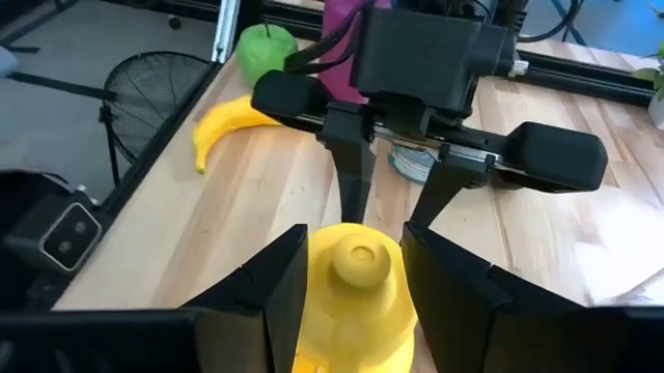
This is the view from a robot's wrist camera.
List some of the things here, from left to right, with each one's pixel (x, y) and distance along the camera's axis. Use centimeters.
1. black mesh fan: [146, 88]; 100.9 cm
2. yellow banana: [223, 118]; 37.2 cm
3. green apple: [261, 48]; 40.7 cm
4. green potted plant: [655, 75]; 49.1 cm

